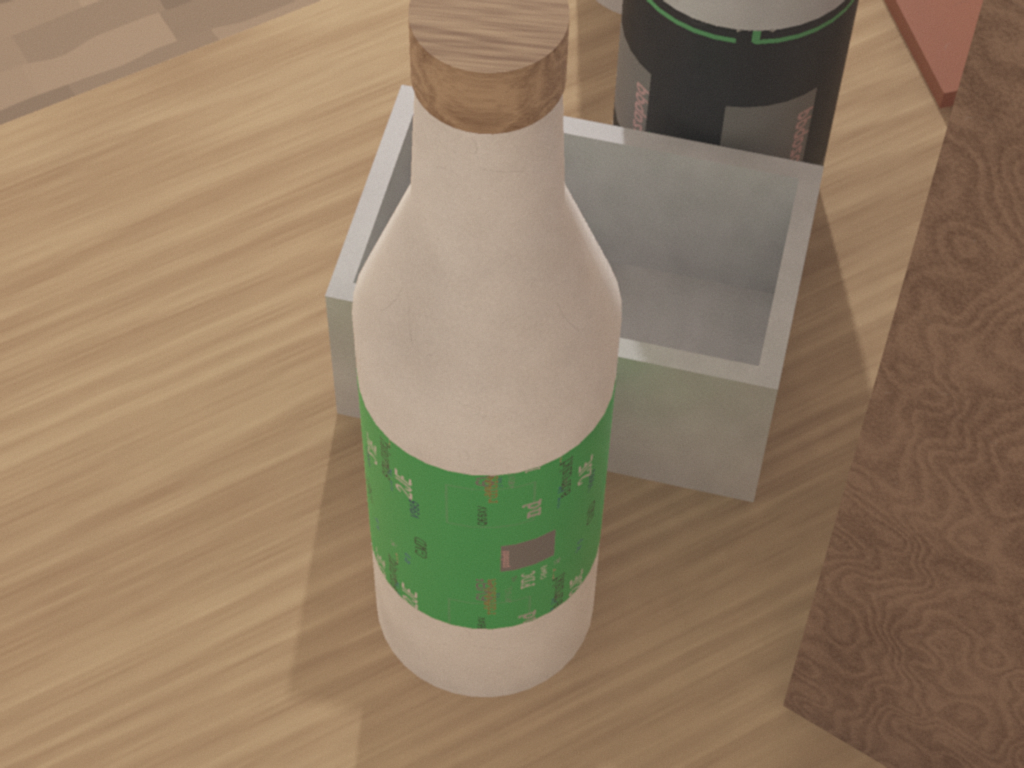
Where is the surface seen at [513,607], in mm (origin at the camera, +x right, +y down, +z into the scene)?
(0, 56, 523)

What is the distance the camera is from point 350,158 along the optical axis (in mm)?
668

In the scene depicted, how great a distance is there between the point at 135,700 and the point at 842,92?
30.3 centimetres

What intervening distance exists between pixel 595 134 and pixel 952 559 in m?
0.188

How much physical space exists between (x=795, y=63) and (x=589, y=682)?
0.178m

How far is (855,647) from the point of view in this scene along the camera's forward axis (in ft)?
1.700

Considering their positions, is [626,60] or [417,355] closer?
[417,355]

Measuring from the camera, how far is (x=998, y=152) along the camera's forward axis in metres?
0.364

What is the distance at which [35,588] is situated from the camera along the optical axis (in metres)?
0.580

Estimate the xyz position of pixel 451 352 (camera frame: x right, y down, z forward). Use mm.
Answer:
(-13, -7, 440)

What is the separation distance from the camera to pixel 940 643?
1.618 feet

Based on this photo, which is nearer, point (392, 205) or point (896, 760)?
point (896, 760)

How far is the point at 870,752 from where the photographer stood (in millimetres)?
554

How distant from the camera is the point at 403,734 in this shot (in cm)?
55.8

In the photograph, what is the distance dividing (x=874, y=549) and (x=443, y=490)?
0.100 metres

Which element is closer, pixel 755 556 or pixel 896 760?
pixel 896 760

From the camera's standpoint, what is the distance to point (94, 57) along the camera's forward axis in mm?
1917

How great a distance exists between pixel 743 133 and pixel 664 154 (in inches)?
0.91

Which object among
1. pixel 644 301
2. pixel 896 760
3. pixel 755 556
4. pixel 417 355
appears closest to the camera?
pixel 417 355

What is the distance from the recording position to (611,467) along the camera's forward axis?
602 mm

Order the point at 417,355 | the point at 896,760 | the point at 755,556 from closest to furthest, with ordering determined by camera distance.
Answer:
the point at 417,355, the point at 896,760, the point at 755,556

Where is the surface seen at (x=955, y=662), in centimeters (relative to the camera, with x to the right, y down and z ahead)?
(10.5, 6.6, 49.5)

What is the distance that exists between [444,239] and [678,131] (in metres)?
0.193
